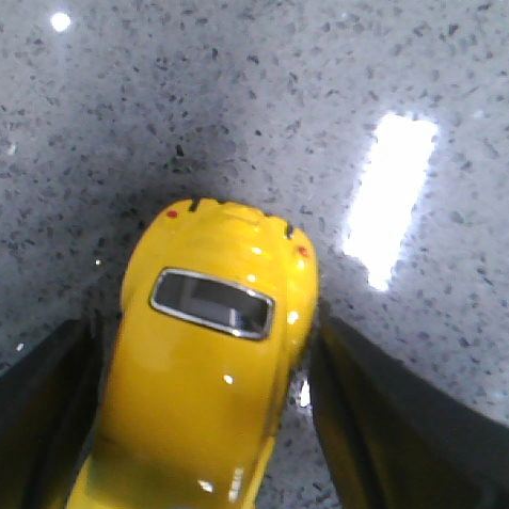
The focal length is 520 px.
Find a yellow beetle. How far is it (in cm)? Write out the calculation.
Position in the image: (220, 285)
Edges: (115, 348), (285, 390)
Size in the image = sqrt((285 - 115)**2 + (390 - 348)**2) = 175 px
Physical size ~ 3.7 cm
Depth = focal length * physical size / size in the image = 520 * 3.7 / 175 = 11.0 cm
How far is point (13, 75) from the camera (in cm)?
14.5
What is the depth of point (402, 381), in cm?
8.6
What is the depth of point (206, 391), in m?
0.105
